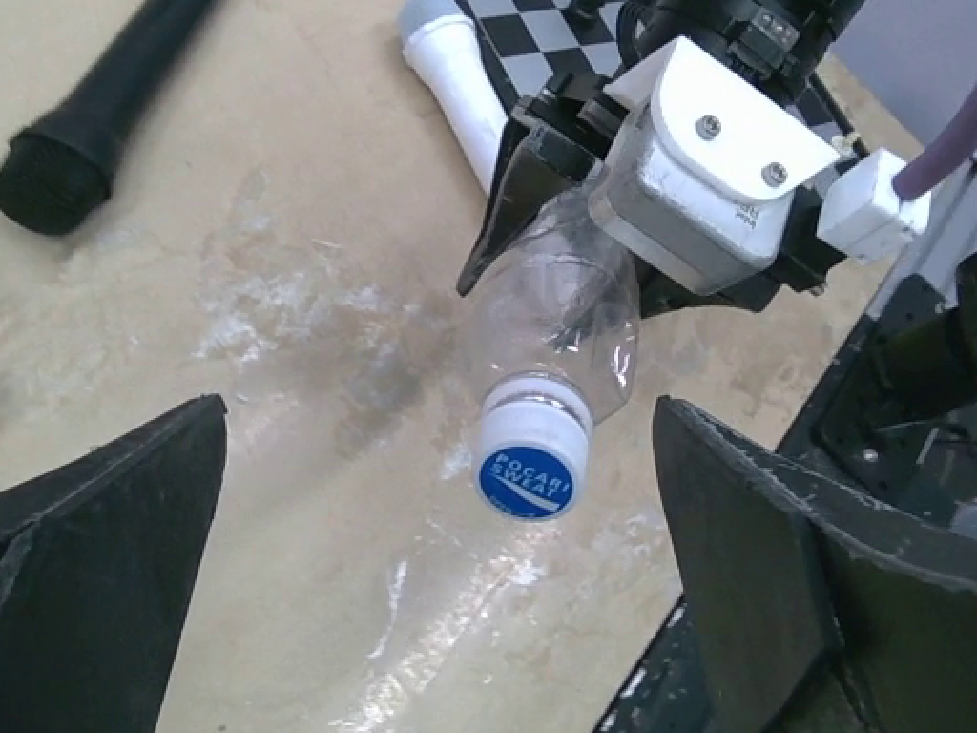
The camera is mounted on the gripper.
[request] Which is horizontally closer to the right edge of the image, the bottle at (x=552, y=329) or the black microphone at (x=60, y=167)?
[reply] the bottle
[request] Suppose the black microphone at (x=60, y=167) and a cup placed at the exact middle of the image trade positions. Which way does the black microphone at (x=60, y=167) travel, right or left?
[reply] right
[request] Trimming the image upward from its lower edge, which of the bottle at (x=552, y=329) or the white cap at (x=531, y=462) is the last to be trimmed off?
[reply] the bottle
